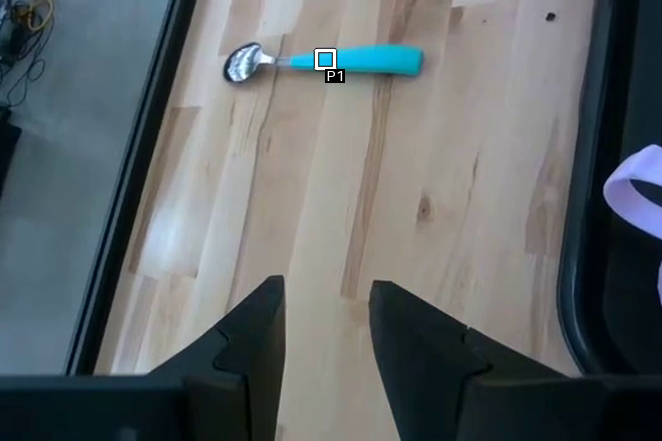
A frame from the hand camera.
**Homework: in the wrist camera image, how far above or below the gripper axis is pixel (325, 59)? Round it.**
7 centimeters up.

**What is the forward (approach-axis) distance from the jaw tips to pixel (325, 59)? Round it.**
25 centimeters.

